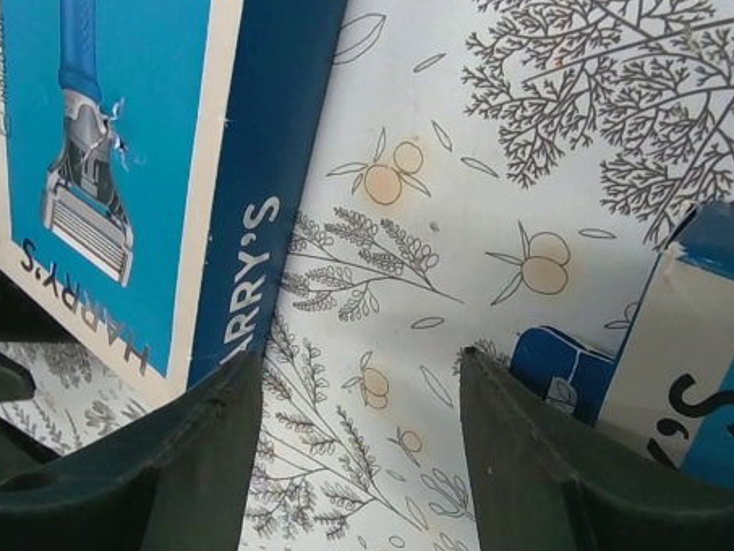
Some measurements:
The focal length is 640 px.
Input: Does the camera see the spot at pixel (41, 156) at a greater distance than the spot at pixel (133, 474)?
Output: Yes
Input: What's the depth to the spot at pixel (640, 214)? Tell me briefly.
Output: Its depth is about 5.1 inches.
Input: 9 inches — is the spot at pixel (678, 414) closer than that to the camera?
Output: Yes
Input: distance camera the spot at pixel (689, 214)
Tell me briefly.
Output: Estimated at 4.9 inches.
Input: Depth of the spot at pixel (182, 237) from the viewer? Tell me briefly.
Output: 6.7 inches.
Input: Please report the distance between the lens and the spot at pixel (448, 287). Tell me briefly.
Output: It's about 6.4 inches away.
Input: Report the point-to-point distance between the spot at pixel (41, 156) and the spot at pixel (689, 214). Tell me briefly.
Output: The distance is about 7.4 inches.
